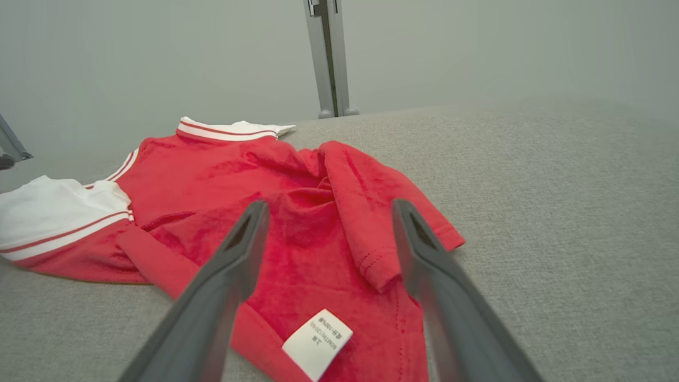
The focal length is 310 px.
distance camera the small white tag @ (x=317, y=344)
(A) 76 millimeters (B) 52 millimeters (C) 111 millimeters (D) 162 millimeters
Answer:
D
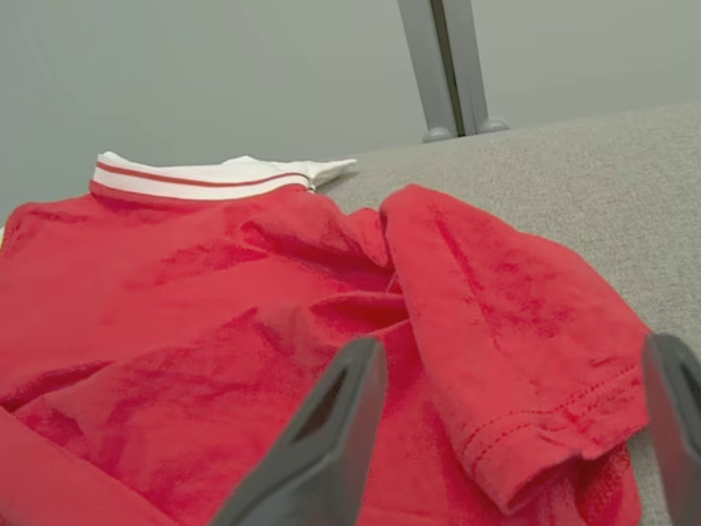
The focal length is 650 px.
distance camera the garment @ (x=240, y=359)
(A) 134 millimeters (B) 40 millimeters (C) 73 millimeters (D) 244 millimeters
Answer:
D
